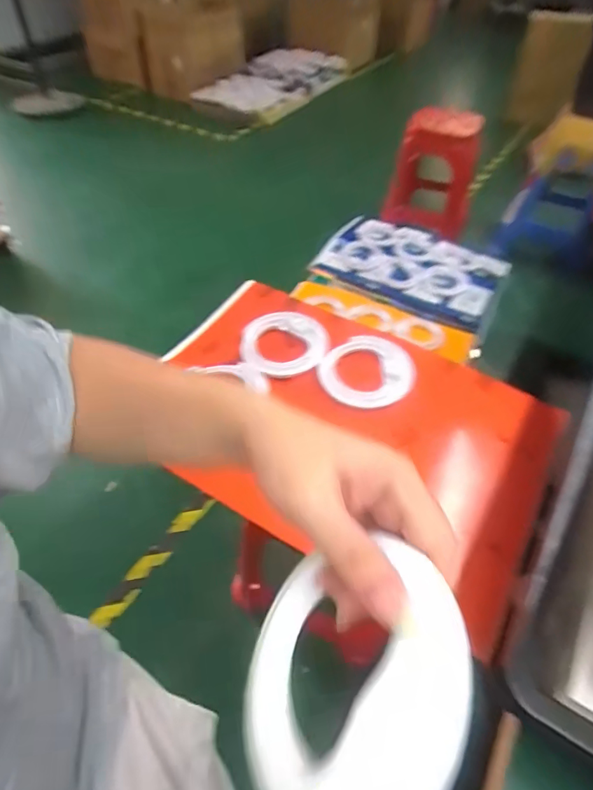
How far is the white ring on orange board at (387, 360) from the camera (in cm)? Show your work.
Endpoints: (316, 372), (415, 372)
Real span: about 14.8 cm
Span in pixels = 415 - 316 = 99 px
Focal length: about 480 px
Distance from the camera = focal length * real span / span in pixels = 480 * 14.8 / 99 = 71.8 cm
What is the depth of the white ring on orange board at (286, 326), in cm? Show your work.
Endpoints: (239, 346), (328, 346)
Real span: about 14.1 cm
Span in pixels = 328 - 239 = 89 px
Distance from the camera = focal length * real span / span in pixels = 480 * 14.1 / 89 = 76.0 cm
